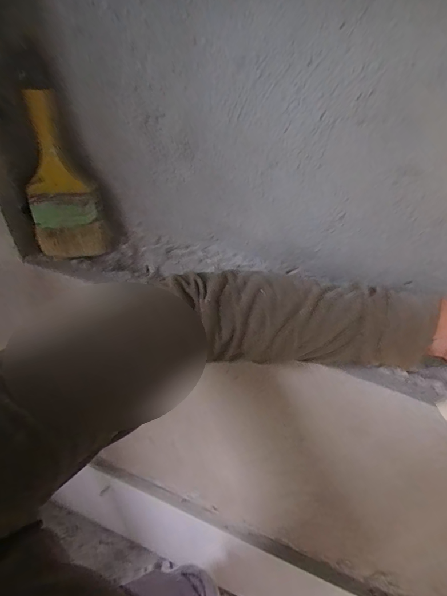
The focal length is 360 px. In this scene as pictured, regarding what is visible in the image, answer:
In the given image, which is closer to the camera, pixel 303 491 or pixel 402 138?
pixel 402 138

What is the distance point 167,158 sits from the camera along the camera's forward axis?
0.38m

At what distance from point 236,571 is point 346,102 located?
1.34 meters

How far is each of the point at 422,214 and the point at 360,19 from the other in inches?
6.22

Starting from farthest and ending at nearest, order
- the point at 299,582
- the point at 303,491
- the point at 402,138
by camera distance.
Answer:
the point at 299,582 > the point at 303,491 > the point at 402,138

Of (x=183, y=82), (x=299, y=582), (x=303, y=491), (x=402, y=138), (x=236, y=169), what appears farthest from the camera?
(x=299, y=582)

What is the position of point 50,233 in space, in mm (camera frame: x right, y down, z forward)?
(-207, -78, 434)

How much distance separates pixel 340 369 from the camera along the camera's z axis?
1.149 feet

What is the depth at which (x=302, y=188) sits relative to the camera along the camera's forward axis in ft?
1.14

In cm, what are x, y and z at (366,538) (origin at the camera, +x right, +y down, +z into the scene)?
(23.0, 38.6, 58.4)

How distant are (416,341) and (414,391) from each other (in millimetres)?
78

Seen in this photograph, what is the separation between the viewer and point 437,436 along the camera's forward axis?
364 mm

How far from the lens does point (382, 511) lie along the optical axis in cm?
50.8

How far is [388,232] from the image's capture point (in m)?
0.34

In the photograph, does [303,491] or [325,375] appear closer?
[325,375]

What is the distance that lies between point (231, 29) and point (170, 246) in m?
0.23

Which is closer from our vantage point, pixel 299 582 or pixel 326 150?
pixel 326 150

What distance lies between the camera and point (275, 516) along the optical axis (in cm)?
65.3

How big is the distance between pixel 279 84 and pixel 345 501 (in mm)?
532

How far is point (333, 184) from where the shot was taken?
334 mm

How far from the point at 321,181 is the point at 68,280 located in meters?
0.30

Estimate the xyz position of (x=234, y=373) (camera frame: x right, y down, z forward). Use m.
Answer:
(0.012, 0.089, 0.426)

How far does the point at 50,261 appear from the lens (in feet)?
1.48
